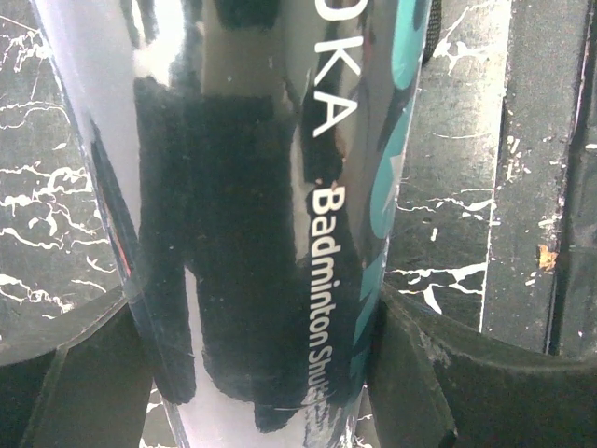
depth to point <249, 424> (centimetres)	9.4
estimated 3D distance, point <339, 61> to point <493, 70> (centimetres)	19.0
farther-by point <373, 319> vs point <339, 61> (centimetres)	4.5
point <493, 70> depth (centimetres)	21.0
nearer of point <282, 403> and point <90, 147>	point <90, 147>
real distance point <545, 49> to point <373, 319> (centimetres)	18.5
point <545, 49> camera range (centimetres)	20.8
